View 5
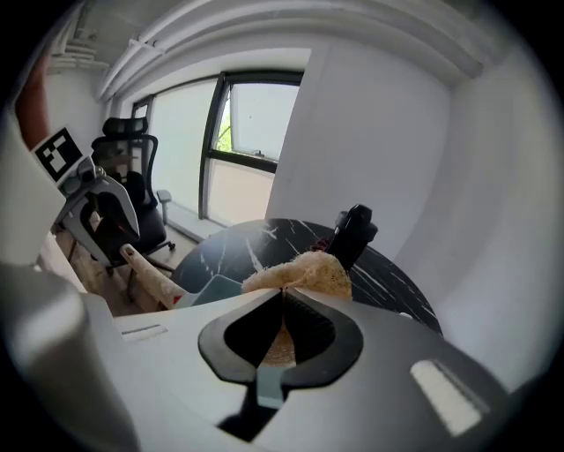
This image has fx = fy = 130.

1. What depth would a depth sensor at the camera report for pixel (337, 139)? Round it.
About 69 centimeters
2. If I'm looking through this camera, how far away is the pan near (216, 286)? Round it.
About 21 centimeters
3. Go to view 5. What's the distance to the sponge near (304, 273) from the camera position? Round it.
About 11 centimeters
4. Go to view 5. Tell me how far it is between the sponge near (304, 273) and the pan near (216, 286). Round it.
About 19 centimeters
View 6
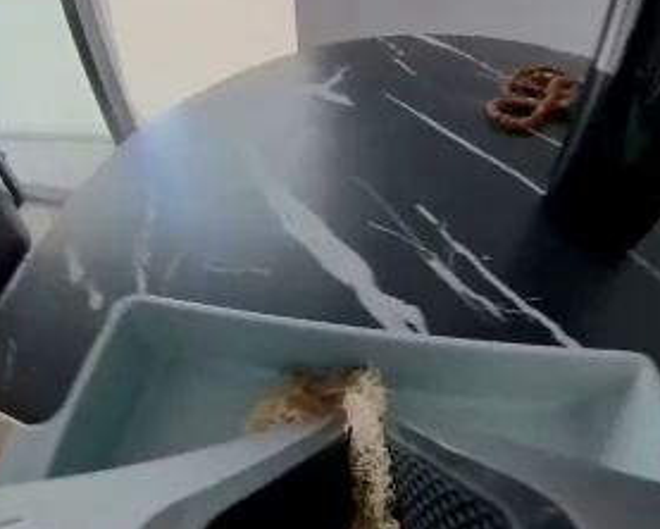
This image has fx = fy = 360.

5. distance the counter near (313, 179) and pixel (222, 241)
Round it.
About 7 centimeters
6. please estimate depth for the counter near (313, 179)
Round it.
About 23 centimeters
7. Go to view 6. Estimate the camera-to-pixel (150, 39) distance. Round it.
About 108 centimeters
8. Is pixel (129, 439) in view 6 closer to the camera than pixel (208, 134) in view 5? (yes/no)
Yes
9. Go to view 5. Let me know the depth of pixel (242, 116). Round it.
About 110 centimeters
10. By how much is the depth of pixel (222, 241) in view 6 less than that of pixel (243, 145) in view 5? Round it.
103 centimeters
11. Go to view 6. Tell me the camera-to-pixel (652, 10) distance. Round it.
About 10 centimeters
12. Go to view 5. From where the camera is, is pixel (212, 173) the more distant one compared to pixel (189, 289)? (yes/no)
Yes
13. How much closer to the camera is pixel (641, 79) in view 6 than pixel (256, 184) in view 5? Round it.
113 centimeters
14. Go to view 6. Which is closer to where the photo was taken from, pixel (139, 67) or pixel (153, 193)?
Pixel (153, 193)
